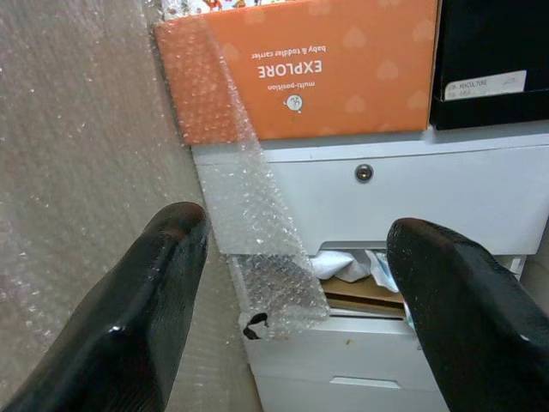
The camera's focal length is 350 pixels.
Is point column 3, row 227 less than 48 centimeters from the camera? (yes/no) Yes.
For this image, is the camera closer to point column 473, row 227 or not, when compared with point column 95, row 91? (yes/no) No.
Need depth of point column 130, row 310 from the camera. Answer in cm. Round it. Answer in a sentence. The camera is 6 centimeters from point column 130, row 310.
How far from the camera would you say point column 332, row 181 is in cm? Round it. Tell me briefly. Roughly 42 centimeters.
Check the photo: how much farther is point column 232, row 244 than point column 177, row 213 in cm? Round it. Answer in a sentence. It's 39 centimeters deeper.
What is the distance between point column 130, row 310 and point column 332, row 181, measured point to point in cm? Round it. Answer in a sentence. The distance is about 38 centimeters.
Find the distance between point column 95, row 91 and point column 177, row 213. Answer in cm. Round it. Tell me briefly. ~23 centimeters
